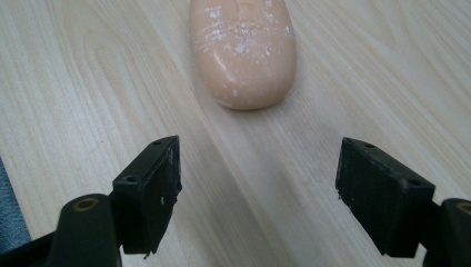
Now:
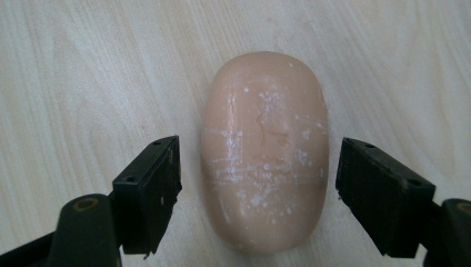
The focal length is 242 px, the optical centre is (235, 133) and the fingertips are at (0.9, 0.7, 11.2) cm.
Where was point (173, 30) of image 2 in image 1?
out of view
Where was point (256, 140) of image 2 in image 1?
[232, 9]
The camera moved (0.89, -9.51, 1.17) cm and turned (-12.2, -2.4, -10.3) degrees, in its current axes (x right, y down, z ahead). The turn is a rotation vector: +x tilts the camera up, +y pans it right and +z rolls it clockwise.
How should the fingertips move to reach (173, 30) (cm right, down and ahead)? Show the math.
Same point in image 1: out of view, so can't triangulate
Depth ≈ 13.0 cm
Right of the camera = (x − centre x) × depth / focal length = (173 − 235) × 13.0 / 242 = -3.3 cm
Down from the camera = (y − centre y) × depth / focal length = (30 − 133) × 13.0 / 242 = -5.5 cm
From the fingertips = (right, down, depth) − fingertips = (-3.3, -5.5, 13.0) − (0.9, 0.7, 11.2) = (-4.2, -6.2, 1.8) cm
Between the fingers? no
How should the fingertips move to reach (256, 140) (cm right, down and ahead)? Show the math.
Same point in image 1: (232, 9)
Lens distortion: small
Corrected for the turn = (232, 9) rotated by (12.2, 2.4, 10.3) degrees = (273, -63)
Disparity in y = -63 − 140 = -203 px
Pixels from centre = -63 − 133 = -196 px
Depth = (focal length × move down − pixels from centre × move ahead) / disparity = (242 × (-9.51) − (-196) × 1.17) / (-203) = (-2301.42 − (-229.32)) / (-203) = -2072.1 / (-203) = 10.2 cm
Right of the camera = (x − centre x) × depth / focal length = (256 − 235) × 10.2 / 242 = 0.9 cm
Down from the camera = (y − centre y) × depth / focal length = (140 − 133) × 10.2 / 242 = 0.3 cm
From the fingertips = (right, down, depth) − fingertips = (0.9, 0.3, 10.2) − (0.9, 0.7, 11.2) = (0.0, -0.4, -1.0) cm
Between the fingers? yes
